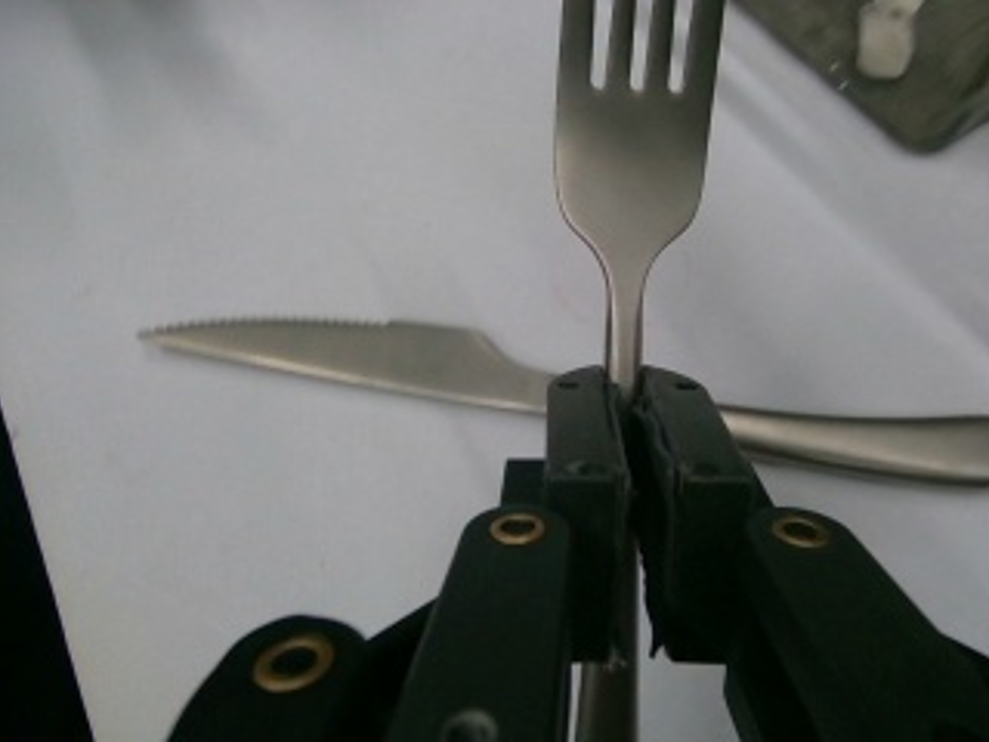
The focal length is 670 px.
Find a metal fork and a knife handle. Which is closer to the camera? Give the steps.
Metal fork: at (632, 131), depth ~ 10.8 cm
Knife handle: at (965, 449), depth ~ 15.9 cm
Comparison: 10.8 < 15.9
Closer: metal fork
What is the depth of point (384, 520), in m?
0.168
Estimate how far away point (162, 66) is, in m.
0.248
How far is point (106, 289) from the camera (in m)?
0.206
